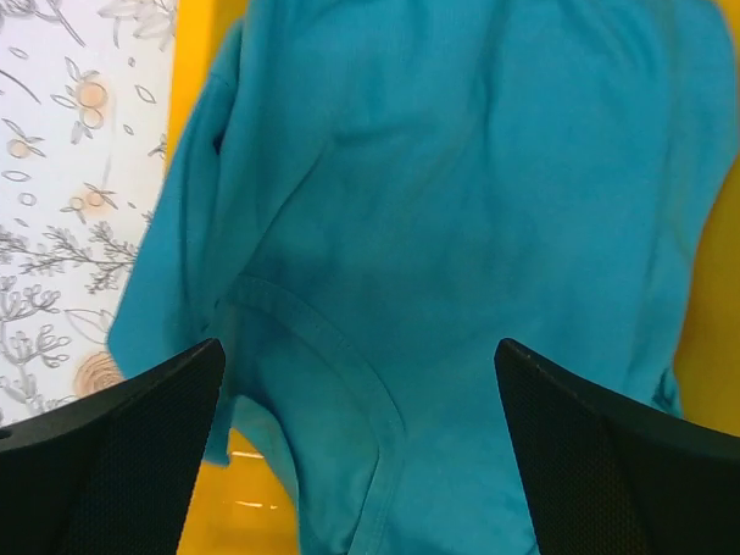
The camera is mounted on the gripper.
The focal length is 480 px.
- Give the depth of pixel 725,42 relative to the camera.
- Its depth is about 209 mm.
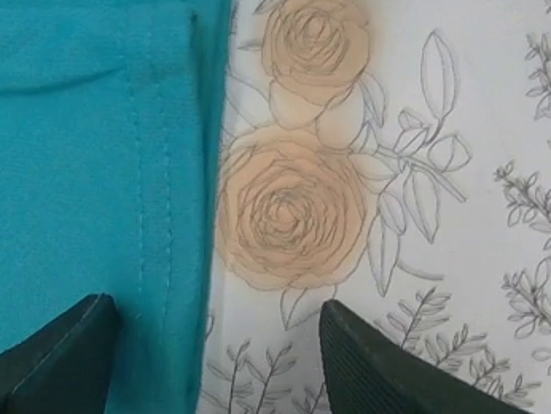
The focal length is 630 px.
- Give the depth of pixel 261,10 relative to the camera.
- Its depth is about 153 mm.
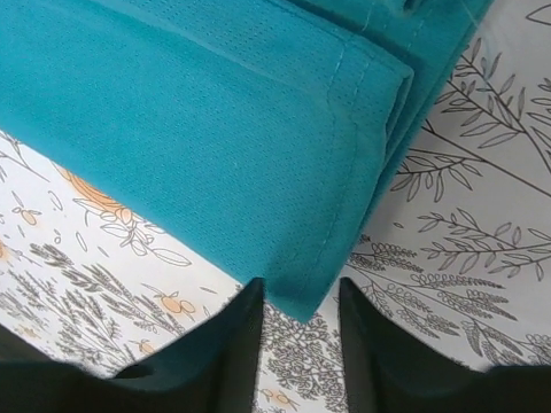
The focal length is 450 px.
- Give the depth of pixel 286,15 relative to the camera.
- Its depth is about 109 mm.
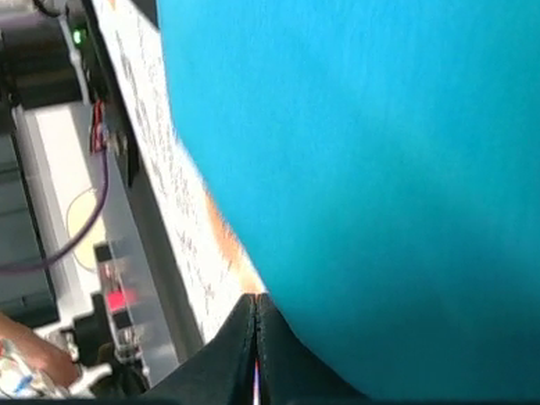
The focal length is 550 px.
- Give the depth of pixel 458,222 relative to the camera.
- Its depth is about 72 mm.
